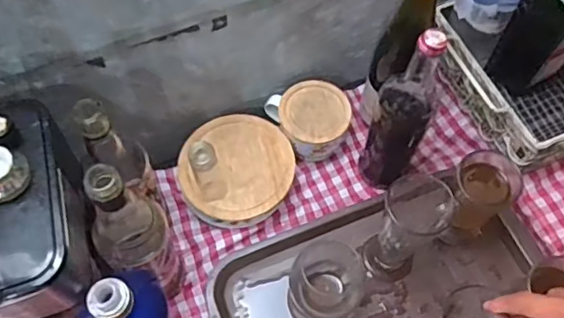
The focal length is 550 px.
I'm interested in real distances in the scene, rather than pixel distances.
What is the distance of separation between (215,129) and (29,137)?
28.0 cm

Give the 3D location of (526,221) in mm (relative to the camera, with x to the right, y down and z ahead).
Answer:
(325, 83, 732)

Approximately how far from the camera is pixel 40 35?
54.1 cm

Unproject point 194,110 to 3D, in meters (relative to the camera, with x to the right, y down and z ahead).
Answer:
(-0.120, -0.067, 0.758)

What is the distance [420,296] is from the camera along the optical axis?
2.354 ft

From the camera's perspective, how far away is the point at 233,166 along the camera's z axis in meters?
0.733

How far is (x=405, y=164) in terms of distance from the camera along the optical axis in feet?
2.572

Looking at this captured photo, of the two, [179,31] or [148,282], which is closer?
[148,282]

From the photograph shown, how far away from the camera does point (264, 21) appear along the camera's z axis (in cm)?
67.0

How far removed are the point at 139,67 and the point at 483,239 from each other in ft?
1.625

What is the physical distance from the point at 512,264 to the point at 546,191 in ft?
0.352

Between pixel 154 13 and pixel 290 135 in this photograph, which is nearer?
pixel 154 13

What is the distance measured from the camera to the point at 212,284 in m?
0.703

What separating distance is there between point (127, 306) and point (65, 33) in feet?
0.908

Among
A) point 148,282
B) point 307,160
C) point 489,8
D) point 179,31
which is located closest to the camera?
point 148,282

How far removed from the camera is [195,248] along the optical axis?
2.398 ft

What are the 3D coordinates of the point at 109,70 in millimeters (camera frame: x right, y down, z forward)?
(-194, -99, 619)

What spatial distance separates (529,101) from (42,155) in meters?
0.650

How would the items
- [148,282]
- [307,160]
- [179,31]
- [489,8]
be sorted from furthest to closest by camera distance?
[307,160], [489,8], [179,31], [148,282]

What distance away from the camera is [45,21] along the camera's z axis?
0.529m

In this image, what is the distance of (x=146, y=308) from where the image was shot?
1.731ft

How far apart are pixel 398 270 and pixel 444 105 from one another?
0.831 feet

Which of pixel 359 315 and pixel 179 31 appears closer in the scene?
pixel 179 31
